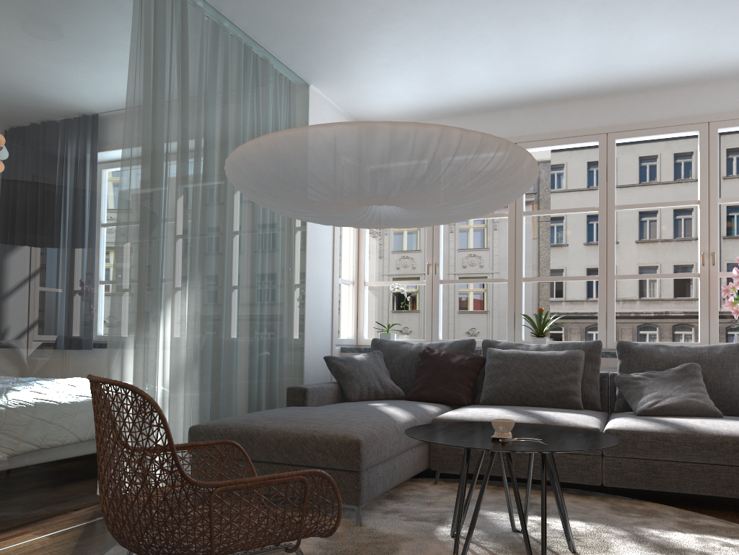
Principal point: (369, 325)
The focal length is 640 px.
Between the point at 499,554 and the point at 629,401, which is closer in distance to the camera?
the point at 499,554

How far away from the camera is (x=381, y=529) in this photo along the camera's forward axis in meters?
2.82

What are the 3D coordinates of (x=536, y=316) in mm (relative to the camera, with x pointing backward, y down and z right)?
(-4954, -67, 1297)

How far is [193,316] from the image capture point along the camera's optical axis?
357cm

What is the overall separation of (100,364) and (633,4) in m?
3.48

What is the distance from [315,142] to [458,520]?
1.56 meters

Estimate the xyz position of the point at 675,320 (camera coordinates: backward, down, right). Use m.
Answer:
(-53.30, -0.42, 25.59)

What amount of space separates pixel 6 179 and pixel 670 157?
195 feet

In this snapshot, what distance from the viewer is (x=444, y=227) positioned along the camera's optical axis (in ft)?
210

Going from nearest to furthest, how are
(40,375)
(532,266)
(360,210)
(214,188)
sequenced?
(40,375), (360,210), (214,188), (532,266)

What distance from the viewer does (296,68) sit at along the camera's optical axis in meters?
4.55

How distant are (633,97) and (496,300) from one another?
188 ft

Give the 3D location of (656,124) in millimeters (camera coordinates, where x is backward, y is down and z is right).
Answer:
(-4743, -1491, 2132)

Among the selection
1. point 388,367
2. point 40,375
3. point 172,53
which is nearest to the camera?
point 40,375

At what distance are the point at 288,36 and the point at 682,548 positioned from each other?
3606 millimetres

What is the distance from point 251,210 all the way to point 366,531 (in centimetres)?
223

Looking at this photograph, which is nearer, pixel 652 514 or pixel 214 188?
pixel 652 514

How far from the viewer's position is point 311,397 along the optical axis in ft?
13.4

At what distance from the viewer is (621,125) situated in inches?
190

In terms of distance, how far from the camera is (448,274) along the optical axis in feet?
209

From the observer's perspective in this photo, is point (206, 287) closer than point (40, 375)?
No

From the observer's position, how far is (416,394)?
14.6ft

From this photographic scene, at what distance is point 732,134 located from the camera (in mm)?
51141
